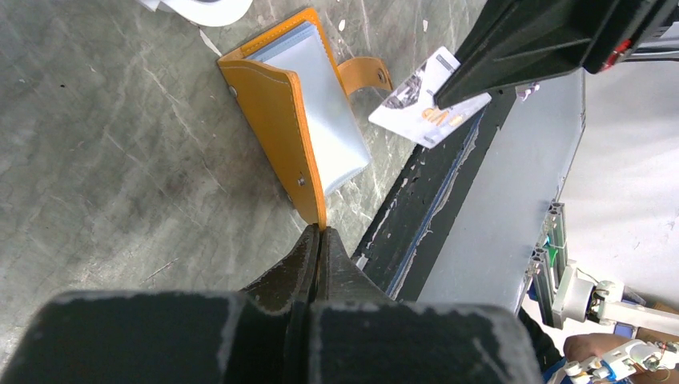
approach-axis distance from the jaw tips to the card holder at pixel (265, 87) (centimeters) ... 5
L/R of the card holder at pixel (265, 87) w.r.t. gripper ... left
